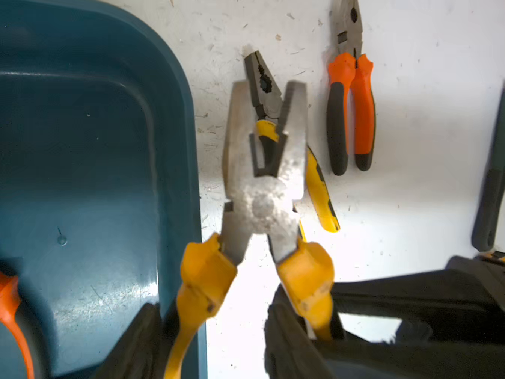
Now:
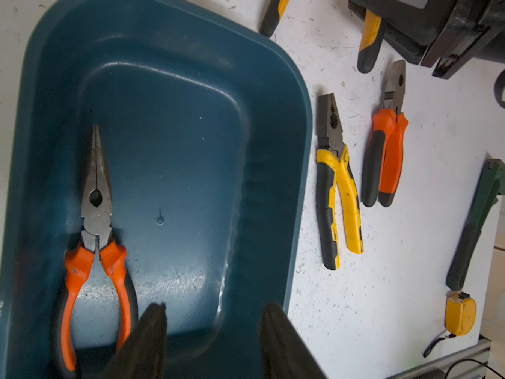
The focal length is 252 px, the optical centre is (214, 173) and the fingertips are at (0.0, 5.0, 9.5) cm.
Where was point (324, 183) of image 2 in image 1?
[270, 159]
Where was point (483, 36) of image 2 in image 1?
out of view
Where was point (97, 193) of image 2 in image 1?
out of view
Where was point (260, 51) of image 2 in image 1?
[102, 21]
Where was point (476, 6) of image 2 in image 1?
out of view
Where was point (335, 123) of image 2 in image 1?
[268, 86]
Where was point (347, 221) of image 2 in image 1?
[315, 196]
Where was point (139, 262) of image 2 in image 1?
[45, 290]
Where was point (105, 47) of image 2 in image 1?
out of view
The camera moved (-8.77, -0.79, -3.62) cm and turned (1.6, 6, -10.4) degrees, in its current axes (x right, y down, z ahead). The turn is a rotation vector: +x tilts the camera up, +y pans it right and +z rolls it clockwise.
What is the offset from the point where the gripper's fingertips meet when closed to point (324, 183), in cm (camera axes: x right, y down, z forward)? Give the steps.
Same point in image 1: (270, 159)
Lens distortion: small
With the camera's turn undone = (270, 159) rotated by (-1.6, -6, 10.4) degrees = (244, 174)
Shift in x = 244 - 324 = -80 px
Pixels from centre = 244 - 214 = 30 px
Depth = (focal length * move right - pixels from centre * move ahead) / shift = (252 * (-8.77) - 30 * (-3.62)) / (-80) = (-2210.04 - (-108.6)) / (-80) = -2101.44 / (-80) = 26.3 cm
Right of the camera = (x - centre x) * depth / focal length = (324 - 214) * 26.3 / 252 = 11.5 cm
Down from the camera = (y - centre y) * depth / focal length = (183 - 173) * 26.3 / 252 = 1.0 cm
From the fingertips = (right, down, depth) - fingertips = (11.5, 1.0, 26.3) - (0.0, 5.0, 9.5) = (11.5, -4.0, 16.8) cm
Would closing now pinch that exact spot? no
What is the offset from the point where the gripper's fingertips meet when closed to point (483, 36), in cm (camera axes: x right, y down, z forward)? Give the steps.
Same point in image 1: out of view, so can't triangulate
Depth ~ 16.3 cm
Right of the camera ~ 17.4 cm
Down from the camera ~ -8.3 cm
From the fingertips = (right, down, depth) - fingertips = (17.4, -8.3, 16.3) - (0.0, 5.0, 9.5) = (17.4, -13.3, 6.8) cm
Would closing now pinch that exact spot? no
